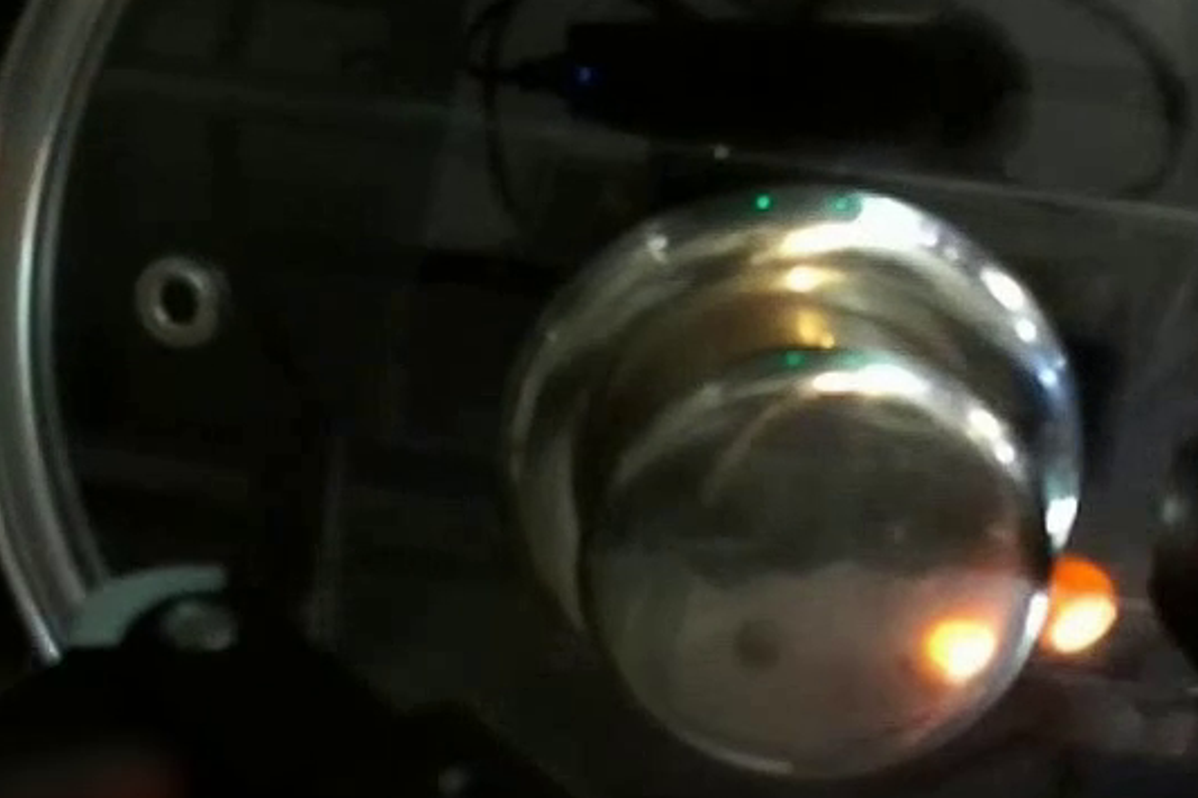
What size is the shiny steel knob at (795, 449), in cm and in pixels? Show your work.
Physical size ≈ 6.0 cm
Endpoints: (622, 238), (996, 695)
Apparent size = √((996 - 622)² + (695 - 238)²) = 591 px
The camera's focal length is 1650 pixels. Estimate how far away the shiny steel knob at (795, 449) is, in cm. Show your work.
Distance = focal length · physical size / apparent size = 1650 · 6.0 / 591 = 16.8 cm
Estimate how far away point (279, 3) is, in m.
0.192
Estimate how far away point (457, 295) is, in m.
0.206
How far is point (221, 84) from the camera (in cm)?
19.6
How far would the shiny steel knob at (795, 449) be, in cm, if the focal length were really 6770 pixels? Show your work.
Distance = focal length · physical size / apparent size = 6770 · 6.0 / 591 = 68.7 cm
